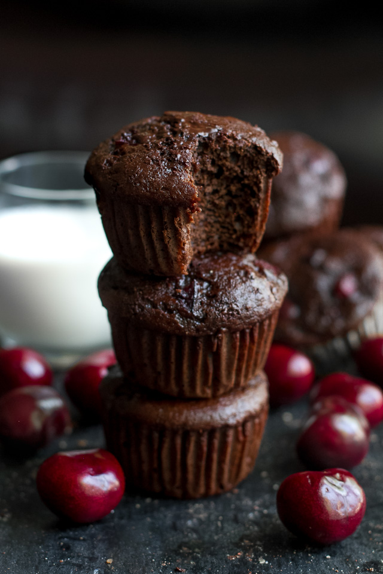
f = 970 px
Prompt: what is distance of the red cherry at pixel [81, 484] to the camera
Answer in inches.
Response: 12.3 inches

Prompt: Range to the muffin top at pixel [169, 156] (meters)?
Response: 0.308 meters

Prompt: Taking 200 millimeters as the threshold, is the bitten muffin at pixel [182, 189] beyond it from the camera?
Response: Yes

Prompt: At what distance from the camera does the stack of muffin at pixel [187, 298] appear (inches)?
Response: 12.6 inches

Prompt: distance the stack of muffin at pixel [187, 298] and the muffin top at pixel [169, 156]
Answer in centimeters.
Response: 4.7 centimeters

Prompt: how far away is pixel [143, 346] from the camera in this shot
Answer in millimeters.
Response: 328 millimeters

